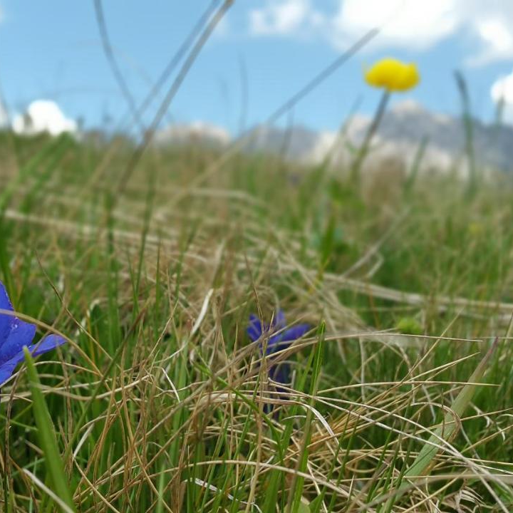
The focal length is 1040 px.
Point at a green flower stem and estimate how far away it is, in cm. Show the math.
Position in the image: (368, 140)
Edge pixels: (354, 185), (387, 90)
Apparent size = √((387 − 354)² + (185 − 90)²) = 101 px
Physical size ≈ 6.1 cm
Distance from the camera = focal length × physical size ÷ apparent size = 1040 × 6.1 ÷ 101 = 62.8 cm
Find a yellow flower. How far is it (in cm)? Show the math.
Position in the image: (392, 75)
Edge pixels: (365, 75), (420, 75)
Apparent size = 420 − 365 = 55 px
Physical size ≈ 3.4 cm
Distance from the camera = focal length × physical size ÷ apparent size = 1040 × 3.4 ÷ 55 = 64.3 cm
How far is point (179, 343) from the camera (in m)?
0.350
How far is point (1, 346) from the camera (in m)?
0.289
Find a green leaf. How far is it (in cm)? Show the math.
Position in the image: (48, 437)
Edge pixels: (26, 348), (70, 506)
Apparent size = √((70 − 26)² + (506 − 348)²) = 164 px
Physical size ≈ 4.1 cm
Distance from the camera = focal length × physical size ÷ apparent size = 1040 × 4.1 ÷ 164 = 26.0 cm
